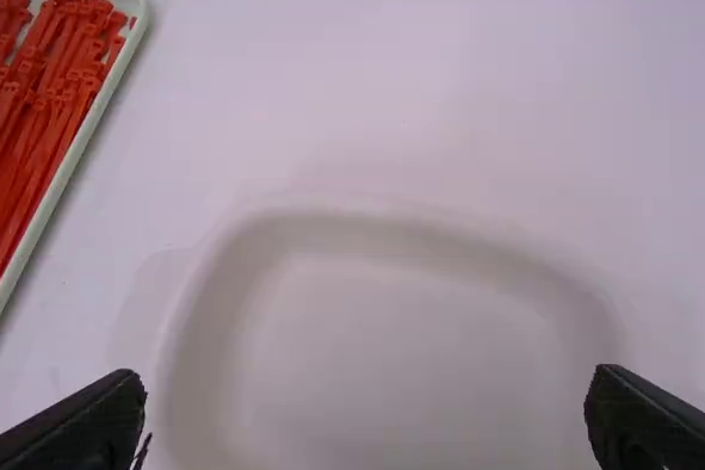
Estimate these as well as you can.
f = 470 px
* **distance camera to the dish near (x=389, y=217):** 210 millimeters.
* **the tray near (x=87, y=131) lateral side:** Left.
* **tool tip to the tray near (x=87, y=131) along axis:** 203 millimeters.
